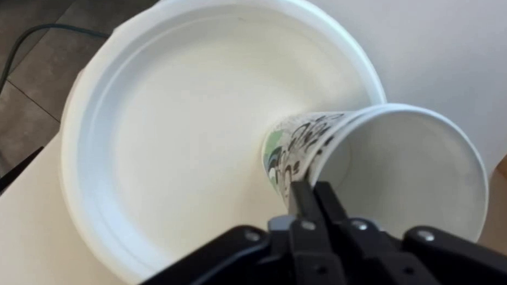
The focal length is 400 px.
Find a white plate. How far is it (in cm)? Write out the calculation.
Pixel: (232, 58)
Edges: (88, 244), (307, 2)
Apparent span = √((307 − 88)² + (244 − 2)²) = 326 px
Real span ≈ 21.1 cm
Depth = focal length × real span ÷ apparent span = 400 × 21.1 ÷ 326 = 25.9 cm
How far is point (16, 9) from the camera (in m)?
0.99
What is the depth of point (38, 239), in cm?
28.3
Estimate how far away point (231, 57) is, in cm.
26.5
